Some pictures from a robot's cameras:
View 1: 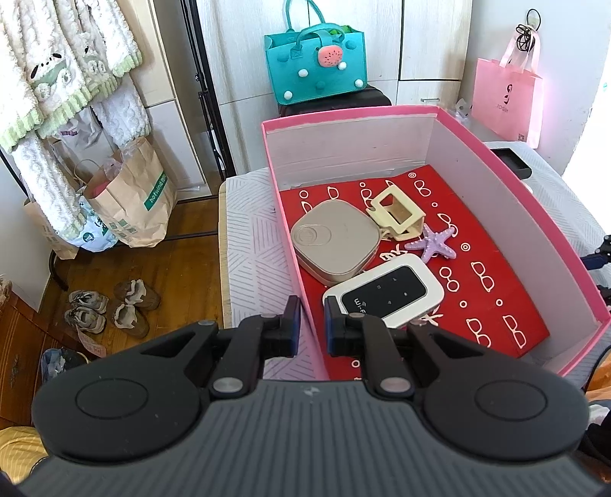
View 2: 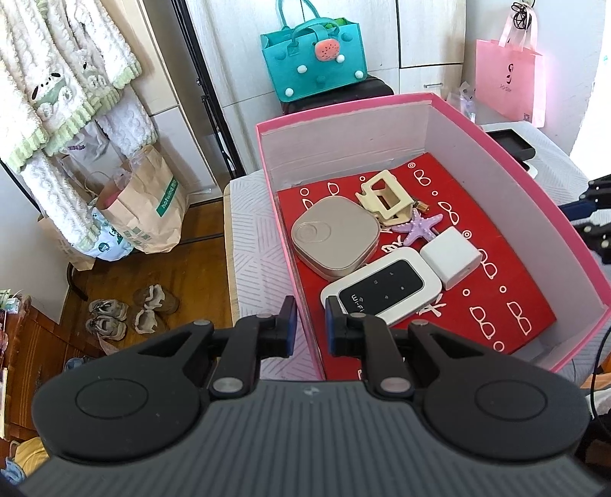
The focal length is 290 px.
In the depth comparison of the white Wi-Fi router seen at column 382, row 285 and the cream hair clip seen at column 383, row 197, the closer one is the white Wi-Fi router.
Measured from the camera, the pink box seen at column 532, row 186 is 17.6 cm away.
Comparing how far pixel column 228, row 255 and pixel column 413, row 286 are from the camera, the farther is pixel column 228, row 255.
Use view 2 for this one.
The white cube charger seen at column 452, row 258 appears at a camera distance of 22.1 cm.
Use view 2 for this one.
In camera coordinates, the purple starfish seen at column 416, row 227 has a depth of 26.5 cm.
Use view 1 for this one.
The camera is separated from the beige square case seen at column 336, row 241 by 25.3 cm.
